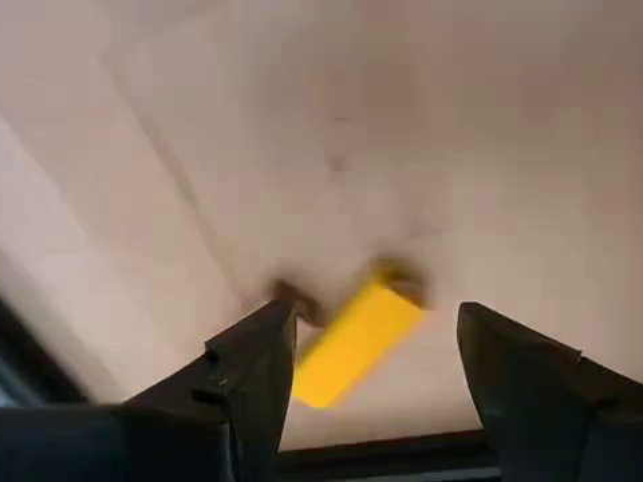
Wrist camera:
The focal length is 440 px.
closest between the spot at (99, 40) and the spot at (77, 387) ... spot at (99, 40)
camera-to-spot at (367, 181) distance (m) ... 0.150
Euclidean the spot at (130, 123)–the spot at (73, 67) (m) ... 0.024
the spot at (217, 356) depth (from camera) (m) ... 0.073
